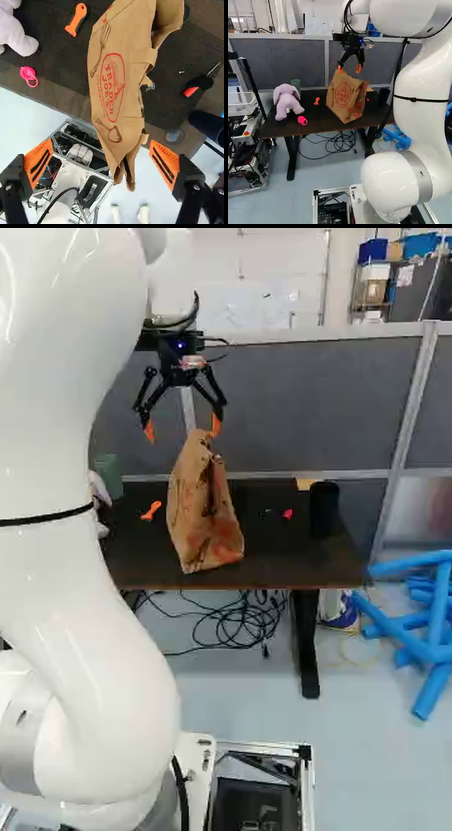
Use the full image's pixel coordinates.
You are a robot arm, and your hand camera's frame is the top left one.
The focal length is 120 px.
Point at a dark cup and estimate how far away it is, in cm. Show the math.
Position in the image: (207, 123)
Edges: (212, 140), (220, 117)
Apparent span = sqrt((220 - 212)**2 + (140 - 117)**2) = 24 px
Real span ~ 8.2 cm
Distance = focal length * real span / apparent span = 120 * 8.2 / 24 = 41.0 cm
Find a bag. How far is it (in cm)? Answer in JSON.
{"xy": [106, 97], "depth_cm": 38.5}
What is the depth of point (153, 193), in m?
1.494
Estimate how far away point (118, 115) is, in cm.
28.8
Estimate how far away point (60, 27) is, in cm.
44.5
